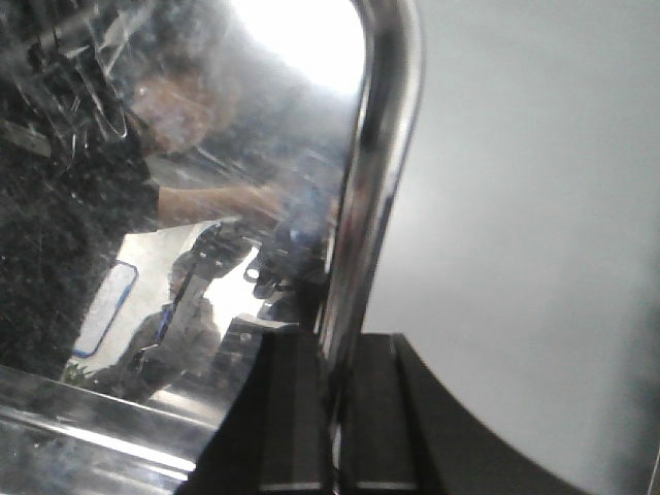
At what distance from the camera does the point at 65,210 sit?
165 mm

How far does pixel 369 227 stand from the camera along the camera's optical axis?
6.56 inches

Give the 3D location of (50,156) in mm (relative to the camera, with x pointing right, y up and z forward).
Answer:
(-88, 24, 163)

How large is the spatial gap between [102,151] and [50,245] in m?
0.037

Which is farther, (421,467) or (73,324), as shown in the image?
(73,324)

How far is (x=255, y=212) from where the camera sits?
0.162m

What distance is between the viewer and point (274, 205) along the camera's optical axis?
16.1 cm

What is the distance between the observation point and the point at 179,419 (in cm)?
17.9

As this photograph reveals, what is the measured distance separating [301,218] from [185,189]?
0.038m

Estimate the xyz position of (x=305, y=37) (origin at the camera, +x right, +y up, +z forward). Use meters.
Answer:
(-0.007, 0.057, 0.151)

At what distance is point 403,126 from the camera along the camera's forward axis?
235 millimetres

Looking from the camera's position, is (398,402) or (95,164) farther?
(95,164)

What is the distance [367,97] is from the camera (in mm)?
153

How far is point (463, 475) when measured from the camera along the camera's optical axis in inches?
2.58

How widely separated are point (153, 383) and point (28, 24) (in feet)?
0.398

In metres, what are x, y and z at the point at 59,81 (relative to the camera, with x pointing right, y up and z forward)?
(-0.083, 0.046, 0.158)

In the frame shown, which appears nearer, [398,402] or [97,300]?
[398,402]

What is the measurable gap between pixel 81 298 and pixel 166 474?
0.071 m

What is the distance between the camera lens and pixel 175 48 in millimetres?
154

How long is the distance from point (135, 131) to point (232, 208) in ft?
0.124
